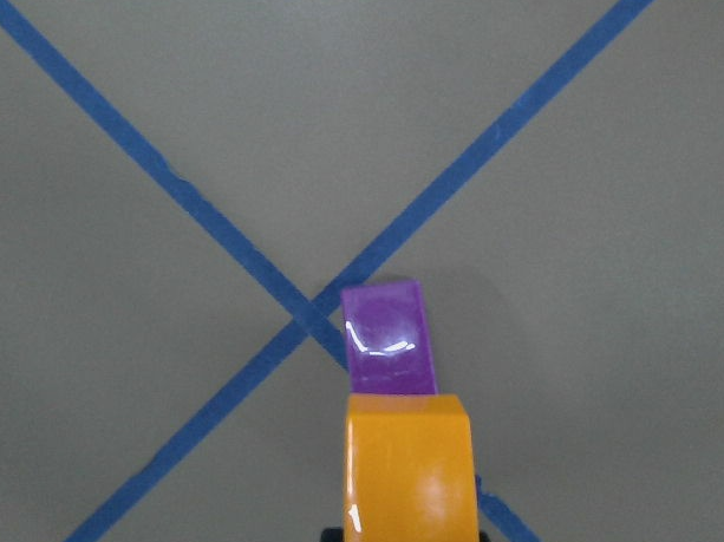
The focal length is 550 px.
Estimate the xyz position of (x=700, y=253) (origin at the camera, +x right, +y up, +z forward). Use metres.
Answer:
(0.139, 0.007, 0.224)

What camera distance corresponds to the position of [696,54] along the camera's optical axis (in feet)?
0.723

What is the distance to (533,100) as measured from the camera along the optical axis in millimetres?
224

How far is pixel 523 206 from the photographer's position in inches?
8.89

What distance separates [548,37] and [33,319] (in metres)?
0.247

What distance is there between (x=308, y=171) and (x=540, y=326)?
0.116m

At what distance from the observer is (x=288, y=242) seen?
0.230 meters

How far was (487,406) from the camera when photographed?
23.0 cm

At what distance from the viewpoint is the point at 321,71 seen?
0.741ft

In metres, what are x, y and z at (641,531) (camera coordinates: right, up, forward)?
(0.118, -0.110, 0.230)

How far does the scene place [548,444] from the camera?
0.755ft

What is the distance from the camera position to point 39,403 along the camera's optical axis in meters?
0.237

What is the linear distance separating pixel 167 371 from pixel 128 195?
7.7cm

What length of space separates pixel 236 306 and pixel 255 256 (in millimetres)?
23

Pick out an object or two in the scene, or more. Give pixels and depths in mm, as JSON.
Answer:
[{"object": "orange trapezoid", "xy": [409, 468], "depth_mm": 145}, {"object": "purple brick", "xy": [389, 338], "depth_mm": 202}]
